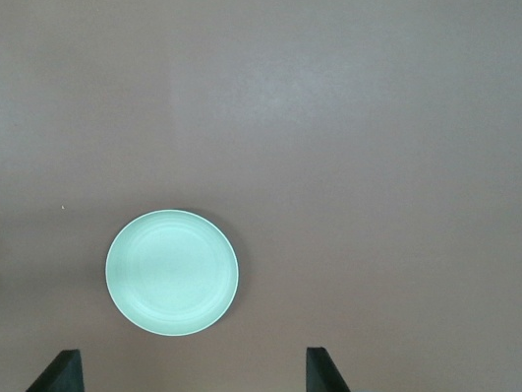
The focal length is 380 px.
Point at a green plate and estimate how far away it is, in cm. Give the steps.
Position in the image: (172, 273)
Endpoints: (106, 272), (237, 272)
Apparent span = 237 − 106 = 131 px
Actual span ≈ 22.1 cm
Distance = focal length × actual span / apparent span = 380 × 22.1 / 131 = 64.1 cm
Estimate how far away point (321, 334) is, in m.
0.686
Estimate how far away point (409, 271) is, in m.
0.661
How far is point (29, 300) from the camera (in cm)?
68.0
